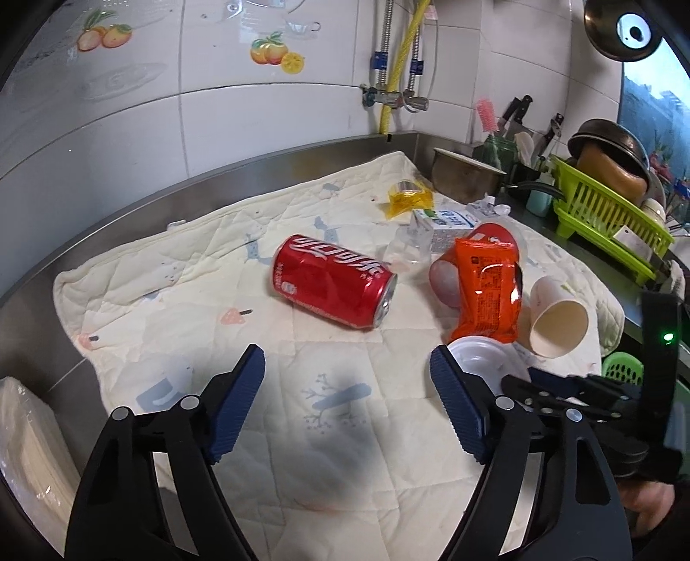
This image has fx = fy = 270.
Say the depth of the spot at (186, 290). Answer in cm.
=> 26.0
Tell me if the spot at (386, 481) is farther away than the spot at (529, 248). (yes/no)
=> no
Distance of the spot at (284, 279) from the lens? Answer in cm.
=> 24.2
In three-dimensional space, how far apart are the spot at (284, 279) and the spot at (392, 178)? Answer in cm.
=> 43.3
